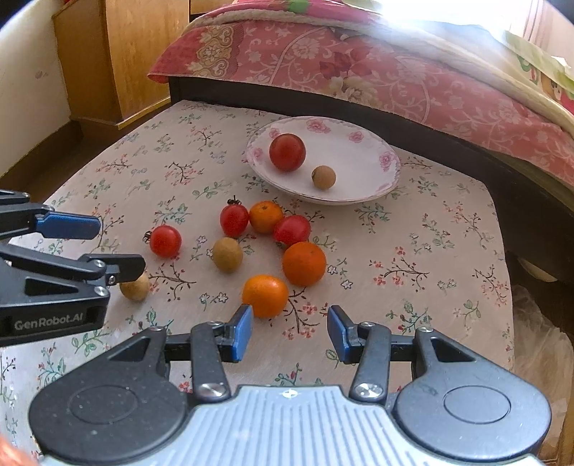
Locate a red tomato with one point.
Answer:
(287, 151)

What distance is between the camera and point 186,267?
22.2cm

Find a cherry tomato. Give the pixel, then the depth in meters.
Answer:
(165, 241), 0.212 meters

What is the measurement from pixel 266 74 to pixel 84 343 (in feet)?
1.433

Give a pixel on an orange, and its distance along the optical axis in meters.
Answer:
(266, 296), 0.184 meters

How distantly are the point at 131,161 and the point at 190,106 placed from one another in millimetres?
183

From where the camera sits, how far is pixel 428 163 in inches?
13.60

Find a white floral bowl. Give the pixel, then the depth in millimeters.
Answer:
(366, 143), 327 millimeters

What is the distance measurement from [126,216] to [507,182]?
53.2 cm

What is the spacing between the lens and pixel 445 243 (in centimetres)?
25.5

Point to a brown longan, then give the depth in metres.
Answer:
[324,177], 0.277 metres

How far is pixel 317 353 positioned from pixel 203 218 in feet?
0.552

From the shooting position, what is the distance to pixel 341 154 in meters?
0.330

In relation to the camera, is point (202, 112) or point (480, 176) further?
point (202, 112)

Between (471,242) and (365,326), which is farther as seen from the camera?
(471,242)

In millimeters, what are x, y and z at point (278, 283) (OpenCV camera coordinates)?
(-7, 25, 189)

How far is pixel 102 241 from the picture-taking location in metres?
0.228

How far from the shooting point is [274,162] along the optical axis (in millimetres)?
287

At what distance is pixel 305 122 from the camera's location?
34.1 cm

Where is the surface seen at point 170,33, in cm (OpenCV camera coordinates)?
(-40.0, -72.8, 61.3)

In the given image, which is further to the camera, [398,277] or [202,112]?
[202,112]

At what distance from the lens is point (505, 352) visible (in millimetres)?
176
